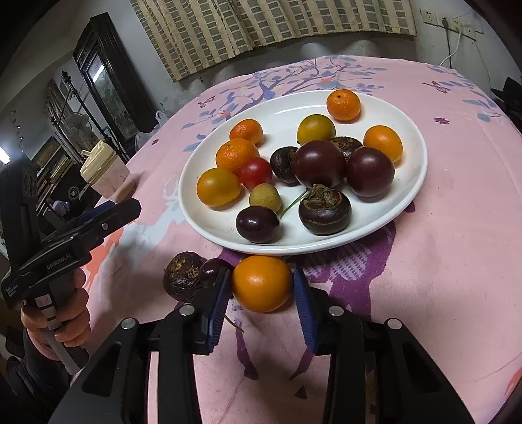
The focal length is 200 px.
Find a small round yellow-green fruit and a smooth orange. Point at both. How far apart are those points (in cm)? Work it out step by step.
Small round yellow-green fruit: pixel (265, 195), depth ~ 15.1 cm
Smooth orange: pixel (261, 280), depth ~ 11.0 cm
Offset across the image ~ 5.3 cm
Depth offset = 15.1 - 11.0 = 4.1 cm
Straight-line distance = sqrt(offset across the image**2 + depth offset**2) = sqrt(5.3**2 + 4.1**2) = 6.7 cm
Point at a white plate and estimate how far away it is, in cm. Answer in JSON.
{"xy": [280, 115], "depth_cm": 26.0}
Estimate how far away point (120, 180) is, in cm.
29.9
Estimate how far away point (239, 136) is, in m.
0.221
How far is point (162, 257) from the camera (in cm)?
19.4
